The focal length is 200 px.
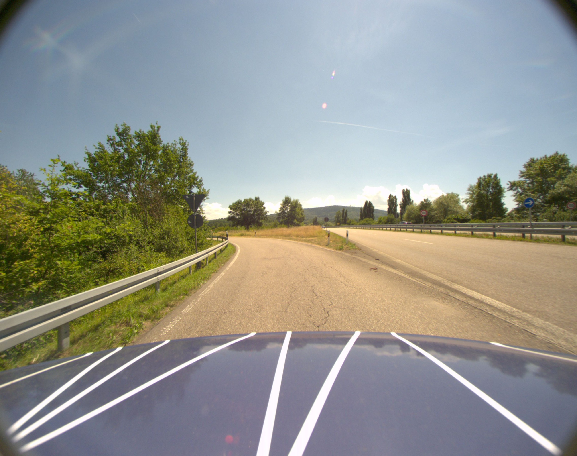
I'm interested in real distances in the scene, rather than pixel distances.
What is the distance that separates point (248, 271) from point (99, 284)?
4321 millimetres

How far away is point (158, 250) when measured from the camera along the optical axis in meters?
9.61

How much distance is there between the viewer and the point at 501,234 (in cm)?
1453

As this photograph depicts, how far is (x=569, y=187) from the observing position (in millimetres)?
26387

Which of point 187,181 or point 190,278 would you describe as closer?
point 190,278

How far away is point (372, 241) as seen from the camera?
17.2 meters

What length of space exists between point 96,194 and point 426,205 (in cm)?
7399

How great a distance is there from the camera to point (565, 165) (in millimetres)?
29467

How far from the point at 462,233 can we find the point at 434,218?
167 feet

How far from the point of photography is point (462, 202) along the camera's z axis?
198 feet

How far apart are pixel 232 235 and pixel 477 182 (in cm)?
5424

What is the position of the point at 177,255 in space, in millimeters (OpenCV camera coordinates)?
(-6268, 1382, 11298)

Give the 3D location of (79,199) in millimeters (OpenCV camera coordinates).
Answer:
(-5545, -816, 5341)

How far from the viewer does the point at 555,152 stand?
31449mm

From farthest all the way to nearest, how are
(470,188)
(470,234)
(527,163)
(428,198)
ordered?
1. (428,198)
2. (470,188)
3. (527,163)
4. (470,234)

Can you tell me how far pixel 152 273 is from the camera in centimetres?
712

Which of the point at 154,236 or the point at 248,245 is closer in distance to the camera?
the point at 154,236

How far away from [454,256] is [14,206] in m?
13.3

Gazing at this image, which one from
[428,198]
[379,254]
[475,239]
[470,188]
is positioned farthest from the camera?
[428,198]

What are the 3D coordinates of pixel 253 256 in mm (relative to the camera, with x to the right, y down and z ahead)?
(-2107, 1520, 11769)

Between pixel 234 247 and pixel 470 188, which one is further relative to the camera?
pixel 470 188

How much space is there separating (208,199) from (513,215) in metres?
51.9

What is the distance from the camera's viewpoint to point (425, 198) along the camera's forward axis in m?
63.6
